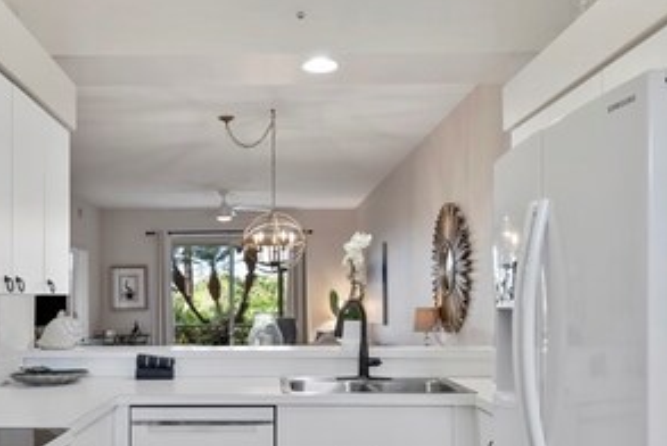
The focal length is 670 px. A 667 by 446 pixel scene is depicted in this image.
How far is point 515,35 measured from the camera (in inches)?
114

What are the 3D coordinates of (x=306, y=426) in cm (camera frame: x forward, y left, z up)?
(259, 12, -81)

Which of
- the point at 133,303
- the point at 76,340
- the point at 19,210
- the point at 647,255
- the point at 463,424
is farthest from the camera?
the point at 133,303

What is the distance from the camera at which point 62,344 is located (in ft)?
10.2

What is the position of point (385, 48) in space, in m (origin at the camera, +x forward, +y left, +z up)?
(2.84, -0.19, 0.69)

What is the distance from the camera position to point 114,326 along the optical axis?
28.5ft

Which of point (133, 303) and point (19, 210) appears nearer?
point (19, 210)

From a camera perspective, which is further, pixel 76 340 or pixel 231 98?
pixel 231 98

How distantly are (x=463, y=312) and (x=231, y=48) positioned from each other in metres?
2.06

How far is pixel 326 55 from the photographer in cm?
283

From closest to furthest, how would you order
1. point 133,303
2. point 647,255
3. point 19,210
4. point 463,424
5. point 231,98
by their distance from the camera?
point 647,255, point 19,210, point 463,424, point 231,98, point 133,303

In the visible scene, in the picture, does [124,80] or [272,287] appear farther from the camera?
[272,287]

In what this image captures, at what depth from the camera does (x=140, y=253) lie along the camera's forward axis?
29.4 feet

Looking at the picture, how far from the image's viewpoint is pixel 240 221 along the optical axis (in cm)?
913

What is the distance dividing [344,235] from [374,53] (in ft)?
21.8

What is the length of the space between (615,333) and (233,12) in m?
2.03

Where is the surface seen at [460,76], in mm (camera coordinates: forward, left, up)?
(3148, -545, 636)

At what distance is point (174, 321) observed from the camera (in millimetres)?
9011

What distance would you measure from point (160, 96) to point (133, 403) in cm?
230

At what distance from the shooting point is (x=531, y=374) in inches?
63.4

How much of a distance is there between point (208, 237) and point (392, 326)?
356cm

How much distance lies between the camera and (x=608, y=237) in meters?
1.41

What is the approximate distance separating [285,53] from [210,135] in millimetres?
2551
